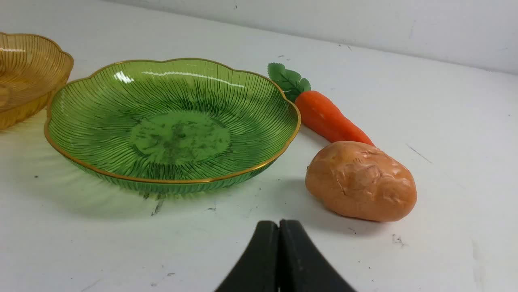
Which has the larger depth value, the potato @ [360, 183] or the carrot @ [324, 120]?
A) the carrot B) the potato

A) the carrot

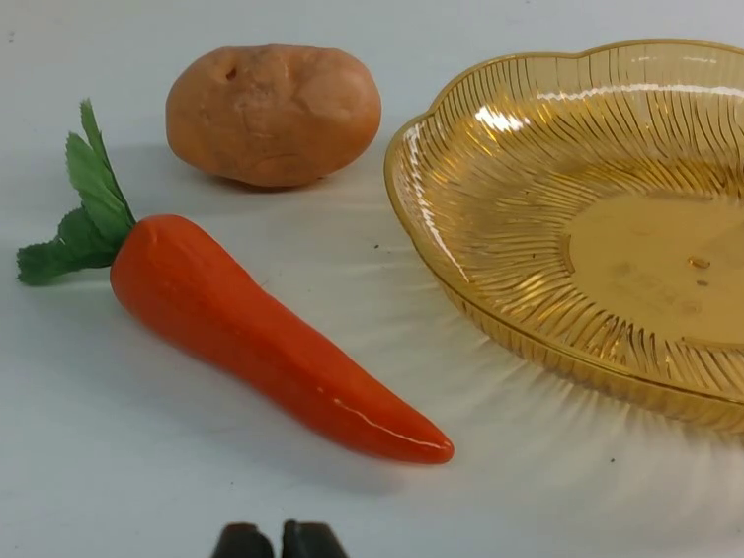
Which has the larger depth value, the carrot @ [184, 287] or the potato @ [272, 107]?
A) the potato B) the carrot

A) the potato

